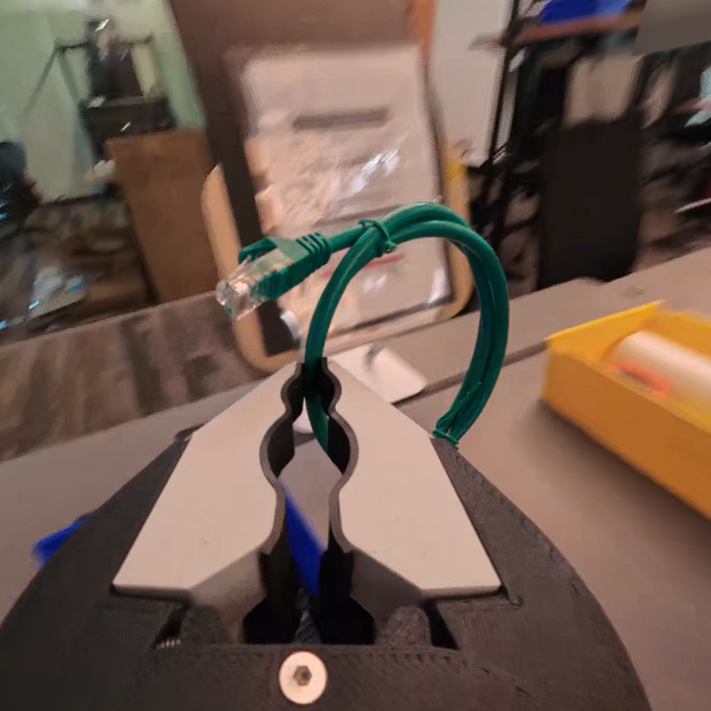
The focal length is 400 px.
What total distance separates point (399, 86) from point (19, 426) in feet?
6.740

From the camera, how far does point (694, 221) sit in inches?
133.05

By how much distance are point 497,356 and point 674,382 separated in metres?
0.552

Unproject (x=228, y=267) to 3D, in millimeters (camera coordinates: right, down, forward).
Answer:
(-144, -93, 445)

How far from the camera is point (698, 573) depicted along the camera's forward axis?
401 mm

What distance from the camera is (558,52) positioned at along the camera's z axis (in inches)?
94.32

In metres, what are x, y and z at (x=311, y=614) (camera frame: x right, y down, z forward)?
(-0.041, 0.238, 0.335)

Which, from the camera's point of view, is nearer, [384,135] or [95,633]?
[95,633]

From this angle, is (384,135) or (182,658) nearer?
(182,658)

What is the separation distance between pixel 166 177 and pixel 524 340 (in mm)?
2376

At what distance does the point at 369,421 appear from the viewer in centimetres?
10.1

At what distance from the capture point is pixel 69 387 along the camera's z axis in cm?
191.1

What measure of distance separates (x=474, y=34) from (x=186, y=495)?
613.8cm

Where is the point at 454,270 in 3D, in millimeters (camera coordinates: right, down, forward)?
(132, -111, 588)

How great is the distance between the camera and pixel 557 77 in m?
2.996

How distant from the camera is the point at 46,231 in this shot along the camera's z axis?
449.9cm

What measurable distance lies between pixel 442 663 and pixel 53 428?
2.120m

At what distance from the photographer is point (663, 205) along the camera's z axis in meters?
4.044

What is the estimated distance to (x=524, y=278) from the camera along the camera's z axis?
9.315ft

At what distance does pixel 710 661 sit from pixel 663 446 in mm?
211
